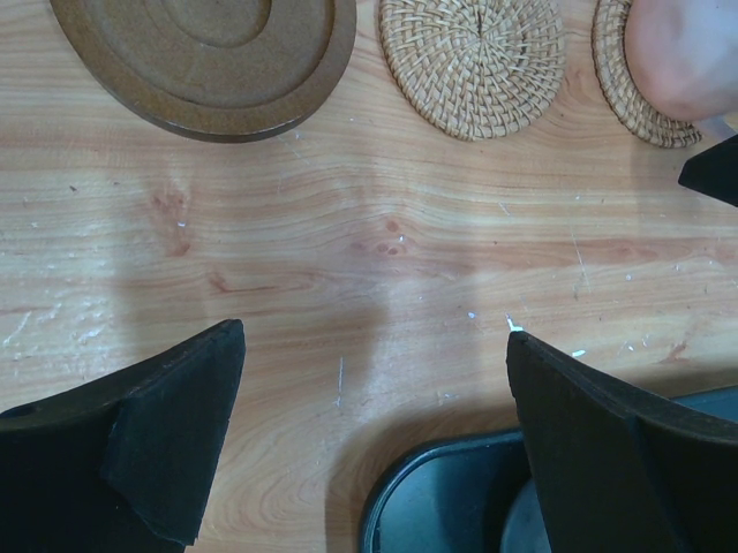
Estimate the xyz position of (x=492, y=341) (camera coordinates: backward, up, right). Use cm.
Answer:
(-22.2, -3.0, 5.8)

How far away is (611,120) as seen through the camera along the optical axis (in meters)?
0.246

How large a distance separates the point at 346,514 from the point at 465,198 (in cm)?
15.4

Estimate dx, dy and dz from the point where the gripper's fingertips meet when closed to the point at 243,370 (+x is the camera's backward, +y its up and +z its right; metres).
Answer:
(-0.032, -0.018, -0.053)

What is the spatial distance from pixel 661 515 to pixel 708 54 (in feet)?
0.715

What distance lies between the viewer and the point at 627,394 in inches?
3.56

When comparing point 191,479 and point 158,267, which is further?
point 158,267

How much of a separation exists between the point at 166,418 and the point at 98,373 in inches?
3.53

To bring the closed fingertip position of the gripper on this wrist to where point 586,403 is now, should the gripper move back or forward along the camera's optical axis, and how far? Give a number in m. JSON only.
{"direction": "back", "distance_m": 0.057}

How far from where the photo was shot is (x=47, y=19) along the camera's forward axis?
0.157 m

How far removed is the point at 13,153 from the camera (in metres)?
0.154

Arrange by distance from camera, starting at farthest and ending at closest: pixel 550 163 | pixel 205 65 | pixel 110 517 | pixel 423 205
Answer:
pixel 550 163
pixel 423 205
pixel 205 65
pixel 110 517

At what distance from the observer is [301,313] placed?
0.190 meters

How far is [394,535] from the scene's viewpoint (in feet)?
0.663

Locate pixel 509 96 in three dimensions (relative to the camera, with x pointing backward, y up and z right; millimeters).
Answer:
(-217, 89, 64)

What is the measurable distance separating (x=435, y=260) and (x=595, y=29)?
156 mm

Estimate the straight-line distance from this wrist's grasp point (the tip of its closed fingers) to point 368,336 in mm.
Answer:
51

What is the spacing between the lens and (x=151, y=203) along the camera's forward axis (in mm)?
169

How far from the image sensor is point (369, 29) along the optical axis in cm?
19.8

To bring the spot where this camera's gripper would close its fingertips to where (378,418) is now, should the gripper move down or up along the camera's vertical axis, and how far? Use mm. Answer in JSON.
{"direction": "down", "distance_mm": 44}

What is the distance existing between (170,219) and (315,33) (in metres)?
0.095

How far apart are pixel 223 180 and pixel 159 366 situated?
98 mm

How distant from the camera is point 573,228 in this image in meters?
0.238

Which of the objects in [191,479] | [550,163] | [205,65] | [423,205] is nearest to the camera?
[191,479]

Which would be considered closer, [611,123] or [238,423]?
[238,423]

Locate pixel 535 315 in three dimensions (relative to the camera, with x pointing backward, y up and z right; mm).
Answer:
(-230, -18, 82)

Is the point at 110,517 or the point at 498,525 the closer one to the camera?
the point at 110,517
